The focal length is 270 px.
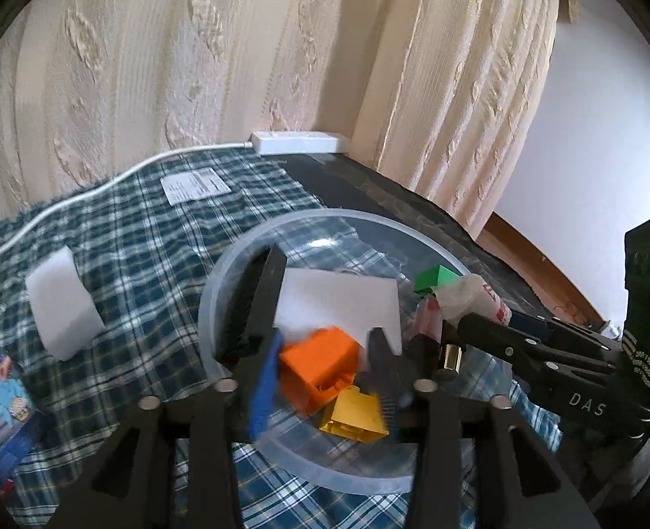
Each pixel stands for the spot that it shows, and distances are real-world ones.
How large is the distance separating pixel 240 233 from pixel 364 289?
5.35 inches

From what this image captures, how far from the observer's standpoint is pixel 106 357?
0.124 m

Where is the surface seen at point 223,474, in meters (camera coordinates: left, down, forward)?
(0.022, 0.047, 0.042)

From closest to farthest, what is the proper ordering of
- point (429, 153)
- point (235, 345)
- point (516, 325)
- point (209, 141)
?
point (235, 345) < point (516, 325) < point (209, 141) < point (429, 153)

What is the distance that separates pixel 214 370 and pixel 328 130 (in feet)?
1.578

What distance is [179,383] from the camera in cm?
12.9

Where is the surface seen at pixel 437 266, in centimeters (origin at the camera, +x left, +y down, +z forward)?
(-9.3, 0.2, 20.5)

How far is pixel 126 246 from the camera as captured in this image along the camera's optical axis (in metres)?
0.197

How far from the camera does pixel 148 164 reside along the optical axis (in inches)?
11.89

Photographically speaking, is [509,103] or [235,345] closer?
[235,345]

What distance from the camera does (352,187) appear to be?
36.8 centimetres

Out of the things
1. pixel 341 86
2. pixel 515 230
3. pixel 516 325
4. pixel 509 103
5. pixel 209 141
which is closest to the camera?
pixel 516 325

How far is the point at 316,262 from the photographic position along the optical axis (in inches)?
9.31

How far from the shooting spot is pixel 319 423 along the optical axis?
0.136 meters

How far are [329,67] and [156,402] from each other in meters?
0.509

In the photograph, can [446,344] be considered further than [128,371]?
Yes

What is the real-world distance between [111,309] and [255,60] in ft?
1.200

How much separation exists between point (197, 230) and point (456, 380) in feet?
0.855

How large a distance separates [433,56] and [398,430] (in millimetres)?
582

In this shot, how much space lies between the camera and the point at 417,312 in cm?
20.5

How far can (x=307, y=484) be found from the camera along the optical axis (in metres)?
0.107

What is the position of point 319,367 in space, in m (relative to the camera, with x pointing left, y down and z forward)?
(0.002, 0.040, 0.098)
